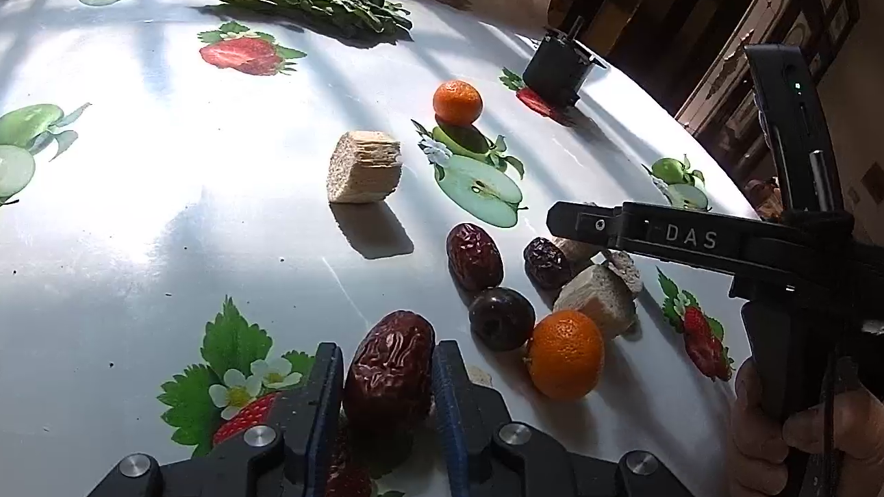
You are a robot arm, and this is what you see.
If a person looks straight into the lens, is the beige block located at (363, 174) on their left side relative to the dark plum located at (500, 317)?
A: no
B: yes
Answer: A
Two claims: the dark plum located at (500, 317) is to the left of the beige block located at (363, 174), or the dark plum located at (500, 317) is to the right of the beige block located at (363, 174), from the camera's view. Which direction appears in the true claim: right or left?
A: left
B: right
Answer: B
Would a stick that only spans the distance from the camera to the wrinkled red date located at (389, 370) be long enough to touch the beige block located at (363, 174) from the camera?
A: yes
B: no
Answer: B
